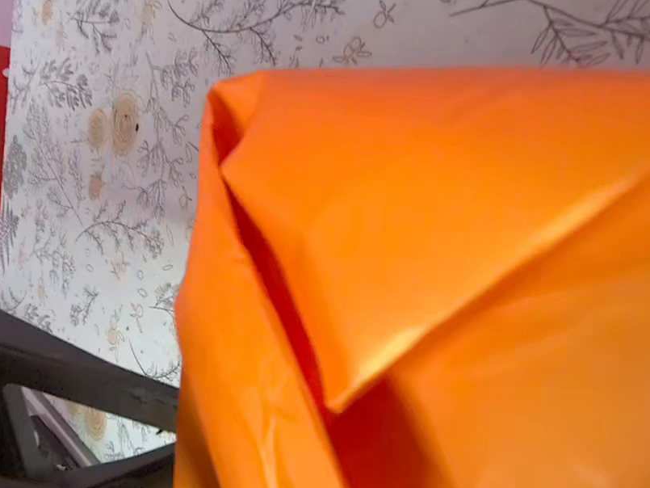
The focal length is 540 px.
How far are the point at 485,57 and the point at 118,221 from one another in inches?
10.28

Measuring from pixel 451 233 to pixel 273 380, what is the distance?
2.8 cm

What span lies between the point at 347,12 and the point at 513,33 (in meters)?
0.075

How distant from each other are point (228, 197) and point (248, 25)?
0.233 meters

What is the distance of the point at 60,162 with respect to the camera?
438 mm

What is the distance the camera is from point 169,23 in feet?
1.112

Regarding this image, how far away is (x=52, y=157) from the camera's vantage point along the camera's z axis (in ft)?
1.469

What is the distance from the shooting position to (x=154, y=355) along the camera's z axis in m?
0.336

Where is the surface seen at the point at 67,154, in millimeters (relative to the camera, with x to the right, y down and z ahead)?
(-214, -69, 430)

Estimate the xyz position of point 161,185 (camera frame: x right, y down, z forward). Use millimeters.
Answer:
(-106, -34, 340)

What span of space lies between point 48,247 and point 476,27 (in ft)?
1.279

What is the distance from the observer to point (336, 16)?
25.6cm

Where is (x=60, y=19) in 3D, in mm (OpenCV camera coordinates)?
(-222, -173, 444)

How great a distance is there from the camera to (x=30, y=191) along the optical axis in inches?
18.95

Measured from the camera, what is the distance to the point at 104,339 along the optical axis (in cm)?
38.1

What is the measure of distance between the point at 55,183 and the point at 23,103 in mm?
109

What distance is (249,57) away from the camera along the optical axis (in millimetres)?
292

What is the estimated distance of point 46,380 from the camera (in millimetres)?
122
